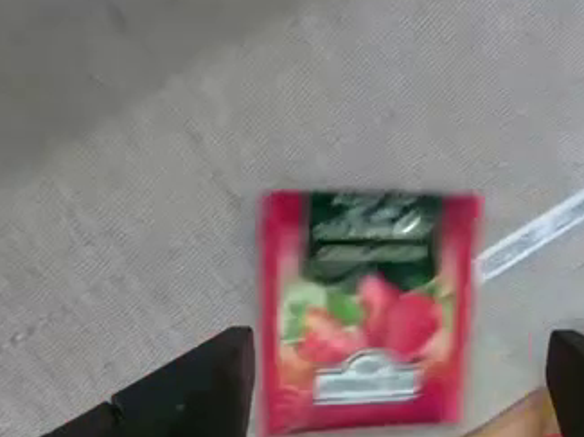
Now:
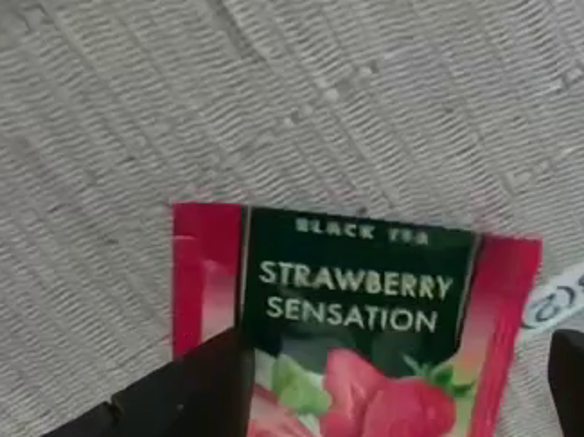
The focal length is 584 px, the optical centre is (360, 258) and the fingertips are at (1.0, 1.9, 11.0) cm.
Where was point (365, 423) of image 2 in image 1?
[388, 326]
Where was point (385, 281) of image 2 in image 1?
[392, 230]
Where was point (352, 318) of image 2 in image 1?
[372, 256]
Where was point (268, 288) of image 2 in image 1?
[321, 241]
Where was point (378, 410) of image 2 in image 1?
[394, 317]
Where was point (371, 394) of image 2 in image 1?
[388, 305]
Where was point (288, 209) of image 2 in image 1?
[332, 190]
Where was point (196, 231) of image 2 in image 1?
[276, 209]
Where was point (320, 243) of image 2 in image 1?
[350, 210]
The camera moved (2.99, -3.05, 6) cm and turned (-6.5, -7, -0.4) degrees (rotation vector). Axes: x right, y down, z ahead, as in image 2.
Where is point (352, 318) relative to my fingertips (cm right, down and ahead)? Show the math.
Match in image 1: (372, 256)
Lens distortion: small
Without the rotation = (372, 256) rotated by (6.5, 7, 0.4) degrees = (445, 189)
Parallax in y = 189 - 318 = -129 px
Pixels from centre = 189 - 258 = -69 px
Depth = (focal length * move down - pixels from centre * move ahead) / parallax = (584 * (-3.05) - (-69) * 6) / (-129) = (-1781.2 - (-414)) / (-129) = -1367.2 / (-129) = 10.6 cm
Right of the camera = (x - centre x) * depth / focal length = (352 - 360) * 10.6 / 584 = -0.1 cm
Down from the camera = (y - centre y) * depth / focal length = (318 - 258) * 10.6 / 584 = 1.1 cm
Offset = (right, down, depth) - fingertips = (-0.1, 1.1, 10.6) - (1.0, 1.9, 11.0) = (-1.1, -0.8, -0.4) cm
If I closed now, would that point be between the fingertips? yes
